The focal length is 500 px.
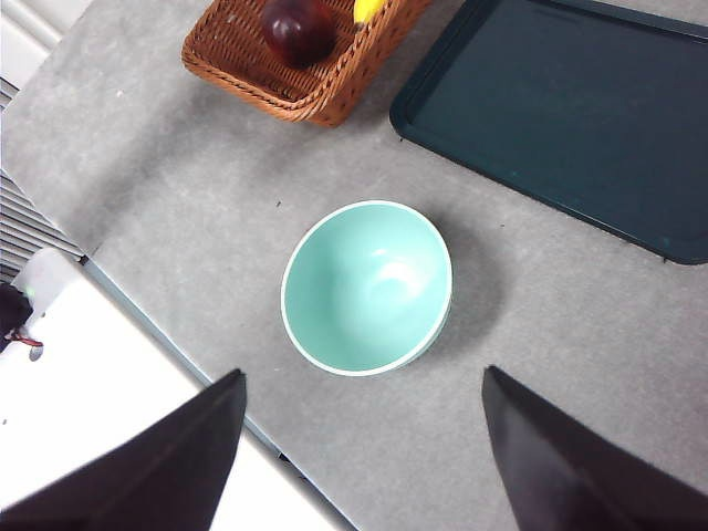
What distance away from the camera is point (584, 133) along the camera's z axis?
356mm

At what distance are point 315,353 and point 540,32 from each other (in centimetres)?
30.6

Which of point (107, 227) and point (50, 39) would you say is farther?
point (50, 39)

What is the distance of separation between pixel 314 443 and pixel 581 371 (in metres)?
0.186

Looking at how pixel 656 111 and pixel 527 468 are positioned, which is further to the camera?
pixel 656 111

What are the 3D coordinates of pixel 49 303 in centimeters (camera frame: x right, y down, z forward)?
(-31.6, 4.0, 50.5)

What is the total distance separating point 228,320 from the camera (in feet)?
1.379

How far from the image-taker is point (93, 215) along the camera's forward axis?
52.8 centimetres

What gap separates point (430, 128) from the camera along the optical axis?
407mm

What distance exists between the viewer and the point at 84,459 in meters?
0.423

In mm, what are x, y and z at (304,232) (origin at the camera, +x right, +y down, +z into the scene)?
(-49, -27, 424)

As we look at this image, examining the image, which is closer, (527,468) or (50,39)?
(527,468)

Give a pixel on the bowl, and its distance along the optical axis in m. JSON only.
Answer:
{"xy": [367, 285], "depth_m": 0.379}

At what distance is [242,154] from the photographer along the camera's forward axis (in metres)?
0.480

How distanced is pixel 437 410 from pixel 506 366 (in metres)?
0.054

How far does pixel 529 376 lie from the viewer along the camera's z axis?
31.9 cm

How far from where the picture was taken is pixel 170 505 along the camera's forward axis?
0.086 m

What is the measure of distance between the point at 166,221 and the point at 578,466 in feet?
1.546
